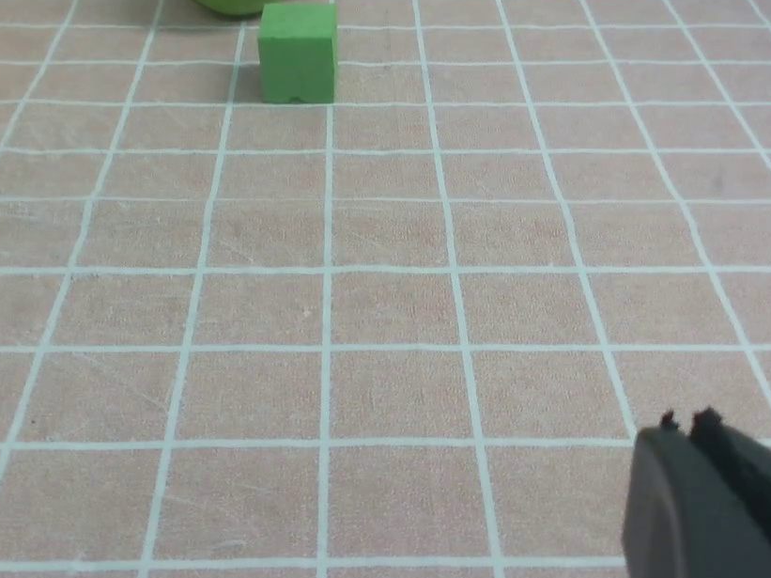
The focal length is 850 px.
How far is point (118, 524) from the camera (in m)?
0.242
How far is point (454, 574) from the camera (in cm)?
23.1
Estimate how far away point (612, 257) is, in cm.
32.5
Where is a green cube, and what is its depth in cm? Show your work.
Location: (299, 25)
Endpoints: (297, 3), (297, 102)
Apparent size = 102 - 3 = 99 px
Physical size: about 4.6 cm
Distance from the camera = focal length * physical size / apparent size = 850 * 4.6 / 99 = 39.5 cm
